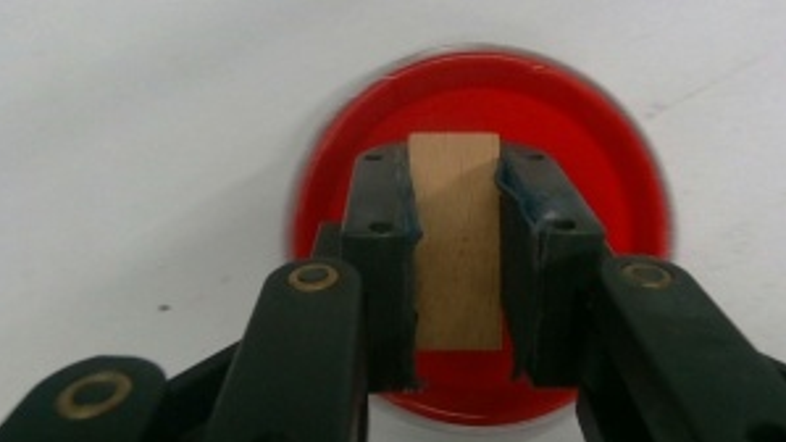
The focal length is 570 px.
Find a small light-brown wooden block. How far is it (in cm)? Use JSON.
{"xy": [453, 156], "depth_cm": 10.3}
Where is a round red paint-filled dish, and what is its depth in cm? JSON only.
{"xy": [503, 90], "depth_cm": 12.0}
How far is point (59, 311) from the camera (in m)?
0.134
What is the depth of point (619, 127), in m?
0.116
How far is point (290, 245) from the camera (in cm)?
11.9
